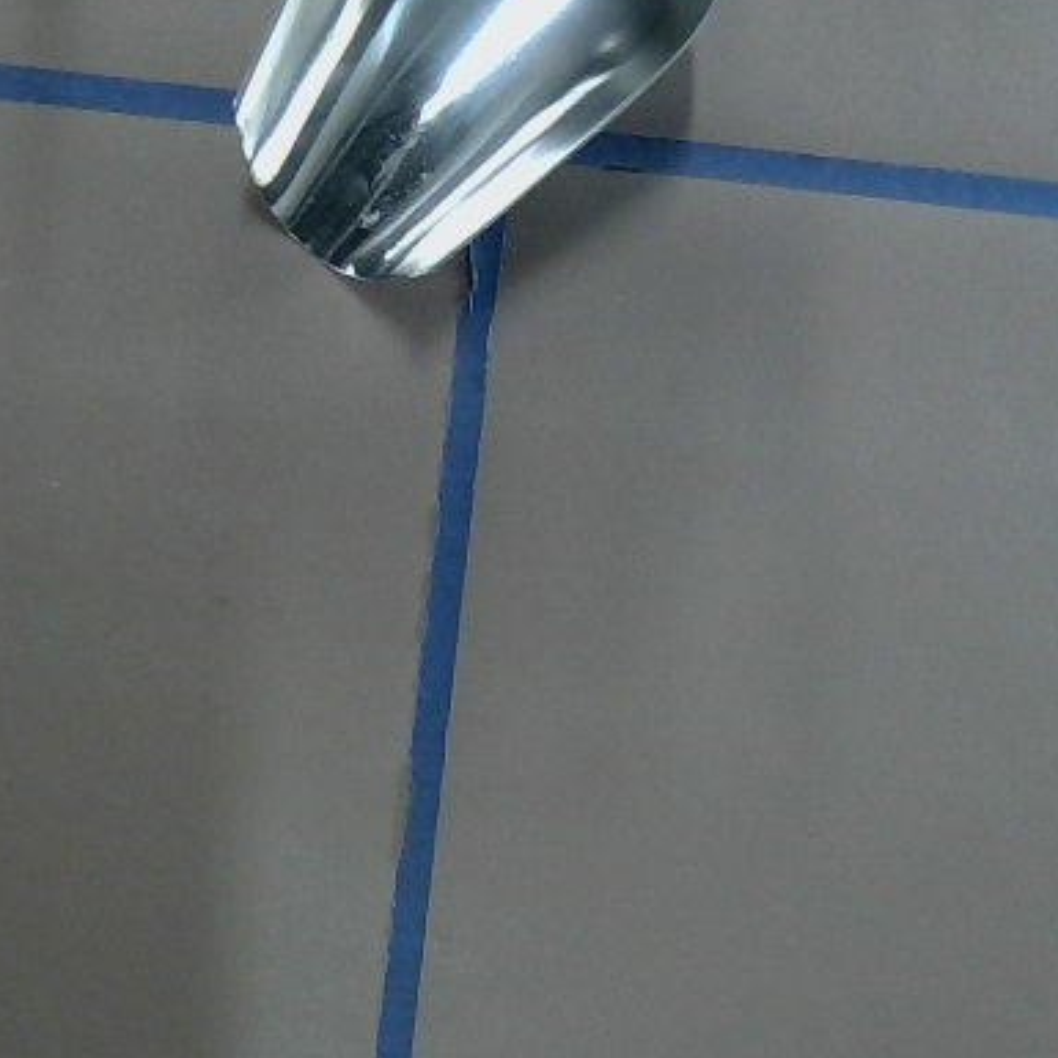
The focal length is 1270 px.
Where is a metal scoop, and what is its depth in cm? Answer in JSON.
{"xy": [476, 17], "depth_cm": 33.4}
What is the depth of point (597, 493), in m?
0.360
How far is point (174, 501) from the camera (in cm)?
36.0
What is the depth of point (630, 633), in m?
0.361
